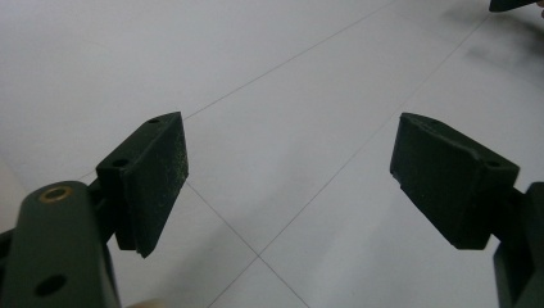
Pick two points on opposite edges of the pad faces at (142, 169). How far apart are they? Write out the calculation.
Real size ≈ 4.2 cm
Edges: (115, 231), (168, 113)
Size in pixels = √((168 − 115)² + (231 − 113)²) = 129 px
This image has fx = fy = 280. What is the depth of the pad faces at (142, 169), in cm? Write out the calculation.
Distance = focal length × real size ÷ size in pixels = 280 × 4.2 ÷ 129 = 9.1 cm
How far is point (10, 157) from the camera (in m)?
0.142
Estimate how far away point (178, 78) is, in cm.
19.6
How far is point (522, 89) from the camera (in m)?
0.265
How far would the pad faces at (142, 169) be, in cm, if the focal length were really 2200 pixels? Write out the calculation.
Distance = focal length × real size ÷ size in pixels = 2200 × 4.2 ÷ 129 = 71.6 cm
